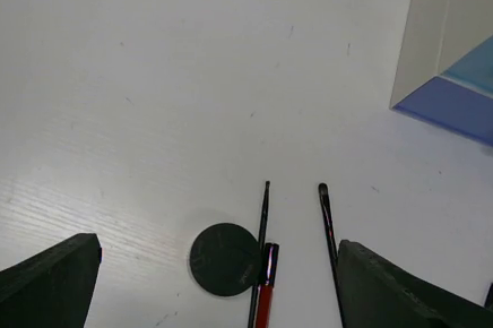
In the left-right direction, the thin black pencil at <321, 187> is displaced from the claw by 8.9 cm to the right.
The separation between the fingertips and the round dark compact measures 22.5 cm.
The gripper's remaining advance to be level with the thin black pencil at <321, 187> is 19.6 cm.
